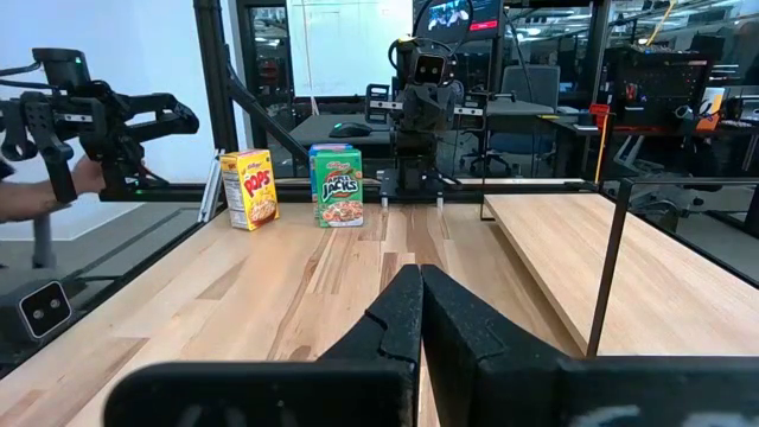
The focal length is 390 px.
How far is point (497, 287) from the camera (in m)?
0.462
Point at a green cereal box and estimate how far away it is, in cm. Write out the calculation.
Position in the image: (336, 164)
Edges: (337, 151), (341, 226)
Span in the image = sqrt((341 - 337)**2 + (226 - 151)**2) = 75 px
Actual span ~ 12.6 cm
Distance = focal length * actual span / span in the image = 390 * 12.6 / 75 = 65.5 cm
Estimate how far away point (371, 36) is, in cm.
320.5
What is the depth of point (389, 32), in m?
3.194
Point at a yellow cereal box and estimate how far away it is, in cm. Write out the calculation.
Position in the image: (246, 165)
Edges: (244, 152), (255, 228)
Span in the image = sqrt((255 - 244)**2 + (228 - 152)**2) = 77 px
Actual span ~ 12.7 cm
Distance = focal length * actual span / span in the image = 390 * 12.7 / 77 = 64.3 cm
